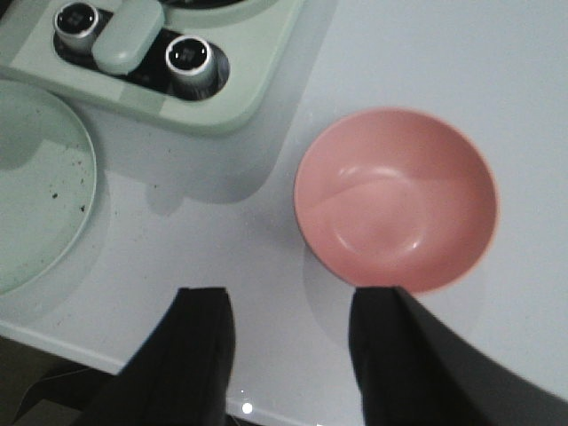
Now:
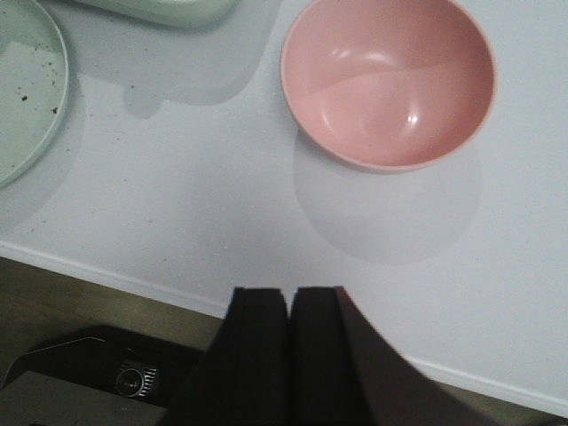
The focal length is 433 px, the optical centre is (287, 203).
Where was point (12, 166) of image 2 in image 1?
[41, 263]
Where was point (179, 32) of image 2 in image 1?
[201, 132]
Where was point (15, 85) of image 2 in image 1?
[46, 183]
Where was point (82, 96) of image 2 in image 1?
[108, 193]
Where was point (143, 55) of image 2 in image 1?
[166, 154]
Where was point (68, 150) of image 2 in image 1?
[94, 246]
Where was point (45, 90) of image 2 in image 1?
[74, 189]
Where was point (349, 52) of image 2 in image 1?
[359, 166]
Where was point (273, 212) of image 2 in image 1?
[283, 314]
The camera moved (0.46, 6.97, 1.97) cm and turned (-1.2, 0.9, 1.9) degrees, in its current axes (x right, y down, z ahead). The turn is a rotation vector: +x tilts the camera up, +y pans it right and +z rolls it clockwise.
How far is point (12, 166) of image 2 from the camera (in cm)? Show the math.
In image 1: (41, 263)
Lens distortion: small
Corrected for the turn = (41, 263) rotated by (1.2, -0.9, -1.9) degrees = (35, 263)
Shift in y = 263 - 166 = 97 px
Pixels from centre = 263 - 203 = 60 px
Depth = (focal length * move down - pixels from centre * move ahead) / shift = (433 * 6.97 - 60 * 1.97) / 97 = (3018.01 - 118.2) / 97 = 2899.81 / 97 = 29.9 cm
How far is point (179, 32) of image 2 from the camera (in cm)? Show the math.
In image 1: (201, 132)
Lens distortion: small
Corrected for the turn = (201, 132) rotated by (1.2, -0.9, -1.9) degrees = (191, 125)
Shift in y = 125 - 32 = 93 px
Pixels from centre = 125 - 203 = -78 px
Depth = (focal length * move down - pixels from centre * move ahead) / shift = (433 * 6.97 - (-78) * 1.97) / 93 = (3018.01 - (-153.66)) / 93 = 3171.67 / 93 = 34.1 cm
